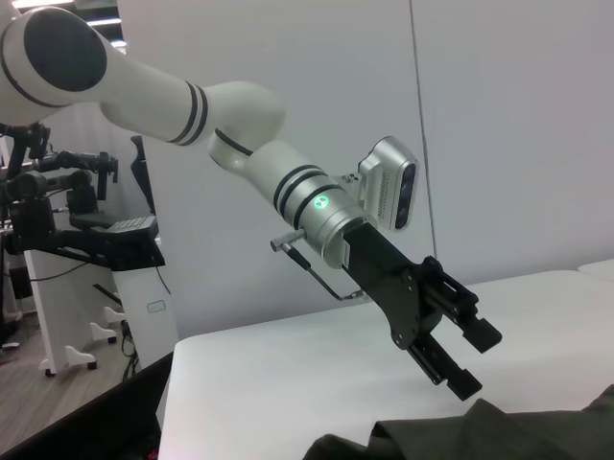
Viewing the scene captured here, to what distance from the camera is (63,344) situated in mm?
3035

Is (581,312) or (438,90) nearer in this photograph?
(581,312)

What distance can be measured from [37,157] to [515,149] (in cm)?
117.4

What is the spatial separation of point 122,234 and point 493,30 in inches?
44.55

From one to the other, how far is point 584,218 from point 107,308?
10.196ft

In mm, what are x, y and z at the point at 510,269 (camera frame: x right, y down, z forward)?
(304, 58, 897)

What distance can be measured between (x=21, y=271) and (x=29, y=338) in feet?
2.645

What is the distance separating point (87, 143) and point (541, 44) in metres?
2.704

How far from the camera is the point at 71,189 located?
6.336 feet

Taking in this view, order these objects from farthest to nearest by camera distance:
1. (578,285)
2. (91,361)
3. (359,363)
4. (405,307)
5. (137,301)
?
(91,361)
(137,301)
(578,285)
(359,363)
(405,307)

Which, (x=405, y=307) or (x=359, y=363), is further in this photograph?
(x=359, y=363)

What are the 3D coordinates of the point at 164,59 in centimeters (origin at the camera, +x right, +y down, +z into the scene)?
(-19.8, -23.1, 78.3)

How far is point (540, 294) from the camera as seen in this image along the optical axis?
2.531 feet

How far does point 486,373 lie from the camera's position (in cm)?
55.9

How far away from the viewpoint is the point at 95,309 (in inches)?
135.18

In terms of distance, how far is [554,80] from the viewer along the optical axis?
0.858 m

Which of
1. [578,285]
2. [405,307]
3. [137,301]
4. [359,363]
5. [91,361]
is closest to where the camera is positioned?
[405,307]

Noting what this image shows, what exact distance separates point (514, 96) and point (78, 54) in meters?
0.652

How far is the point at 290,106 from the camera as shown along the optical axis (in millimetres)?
814

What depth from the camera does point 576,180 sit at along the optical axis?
887 mm

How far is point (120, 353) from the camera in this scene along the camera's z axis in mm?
3180

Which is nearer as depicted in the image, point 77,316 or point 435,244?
point 435,244

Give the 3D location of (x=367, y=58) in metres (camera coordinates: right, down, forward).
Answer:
(0.078, -0.243, 0.819)
